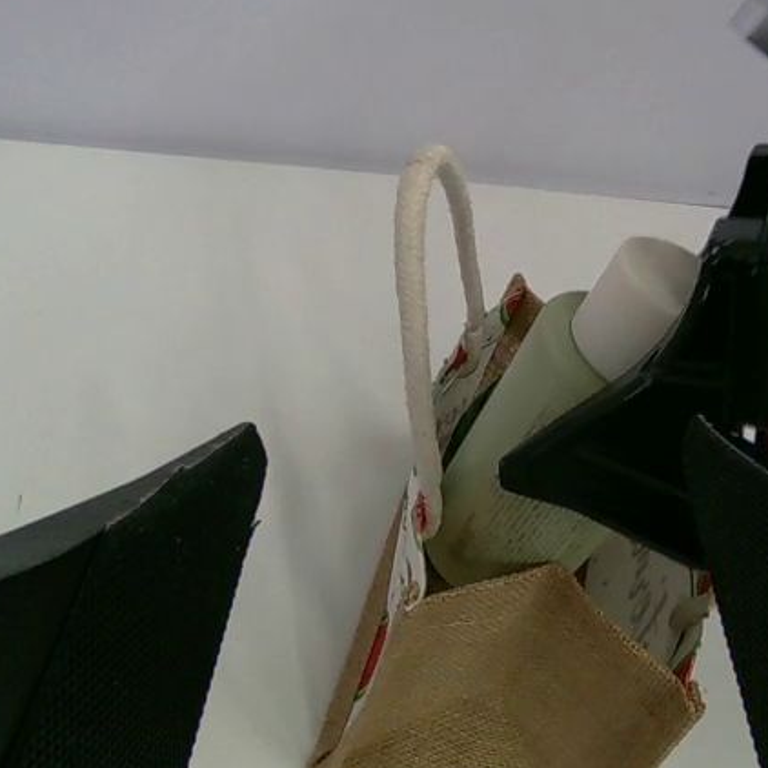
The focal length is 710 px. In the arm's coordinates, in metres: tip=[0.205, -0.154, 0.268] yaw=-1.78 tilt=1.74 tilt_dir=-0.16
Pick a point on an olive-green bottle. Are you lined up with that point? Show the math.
Olive-green bottle: pixel (512, 441)
Going straight down, the gripper lands: below the picture
Error right in the picture ~ 0.035 m
Error up in the picture ~ 0.074 m
Picture right, in the arm's axes = (cos(yaw), sin(yaw)) = (cos(-1.78), sin(-1.78)) = (-0.208, -0.978)
Picture up, in the arm's axes = (-sin(yaw), cos(yaw)) = (0.978, -0.208)
Move = error right * picture right + error up * picture up = 0.035 * (-0.208, -0.978) + 0.074 * (0.978, -0.208) = (0.065, -0.050) m
New position = tip + move = (0.205, -0.154) + (0.065, -0.050) = (0.270, -0.204) m
Distance to move = sqrt(0.065**2 + (-0.050)**2) = 0.082 m
Lined up (within 0.02 m)? 0.082 >= 0.02, so no
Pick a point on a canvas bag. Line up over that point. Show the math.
Canvas bag: pixel (512, 676)
Going straight down, the gripper lands: below the picture
Error right in the picture ~ 0.061 m
Error up in the picture ~ 0.029 m
Picture right, in the arm's axes = (cos(yaw), sin(yaw)) = (cos(-1.78), sin(-1.78)) = (-0.208, -0.978)
Picture up, in the arm's axes = (-sin(yaw), cos(yaw)) = (0.978, -0.208)
Move = error right * picture right + error up * picture up = 0.061 * (-0.208, -0.978) + 0.029 * (0.978, -0.208) = (0.016, -0.066) m
New position = tip + move = (0.205, -0.154) + (0.016, -0.066) = (0.221, -0.220) m
Distance to move = sqrt(0.016**2 + (-0.066)**2) = 0.068 m
Lined up before the move (within 0.02 m)? 0.068 >= 0.02, so no
